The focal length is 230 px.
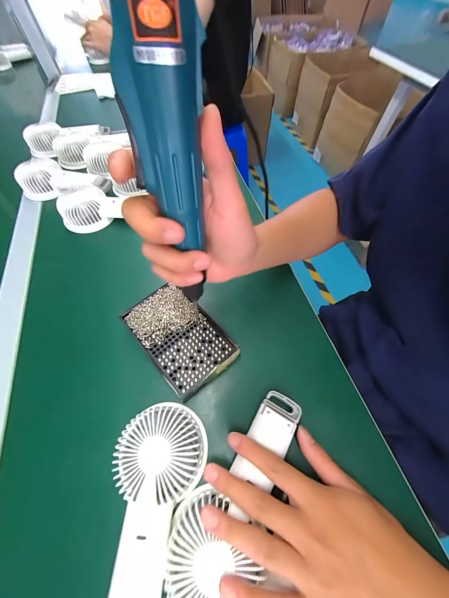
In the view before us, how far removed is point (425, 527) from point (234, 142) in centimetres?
135.9

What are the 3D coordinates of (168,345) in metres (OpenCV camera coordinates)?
(-0.071, 0.058, 0.285)

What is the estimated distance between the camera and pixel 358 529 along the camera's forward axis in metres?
0.17

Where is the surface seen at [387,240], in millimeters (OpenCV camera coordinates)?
(210, -75, 291)

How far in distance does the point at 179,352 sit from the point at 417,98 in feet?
4.42

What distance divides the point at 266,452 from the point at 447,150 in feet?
1.07

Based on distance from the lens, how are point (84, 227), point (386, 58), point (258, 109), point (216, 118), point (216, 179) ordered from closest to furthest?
point (216, 118) → point (216, 179) → point (84, 227) → point (386, 58) → point (258, 109)

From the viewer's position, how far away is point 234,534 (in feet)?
0.56

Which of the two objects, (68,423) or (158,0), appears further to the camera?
(68,423)

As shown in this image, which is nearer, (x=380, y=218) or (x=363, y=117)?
(x=380, y=218)

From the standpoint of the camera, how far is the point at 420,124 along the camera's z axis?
21.5cm

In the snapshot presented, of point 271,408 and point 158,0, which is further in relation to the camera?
point 271,408

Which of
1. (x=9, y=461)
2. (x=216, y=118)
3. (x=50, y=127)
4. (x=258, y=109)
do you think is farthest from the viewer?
(x=258, y=109)

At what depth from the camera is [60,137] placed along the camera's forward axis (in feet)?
1.56

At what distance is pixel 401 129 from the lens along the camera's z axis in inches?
9.13

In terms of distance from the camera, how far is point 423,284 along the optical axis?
10.93 inches

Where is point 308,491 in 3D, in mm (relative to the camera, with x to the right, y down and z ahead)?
(70, 161, 189)

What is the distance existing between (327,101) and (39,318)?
207.4cm

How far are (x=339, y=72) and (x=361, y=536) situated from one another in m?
2.09

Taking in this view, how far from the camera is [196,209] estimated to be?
0.531ft

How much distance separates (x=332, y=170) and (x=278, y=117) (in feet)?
2.80

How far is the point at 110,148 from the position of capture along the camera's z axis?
18.49 inches

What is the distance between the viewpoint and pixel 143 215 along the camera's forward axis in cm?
15.3
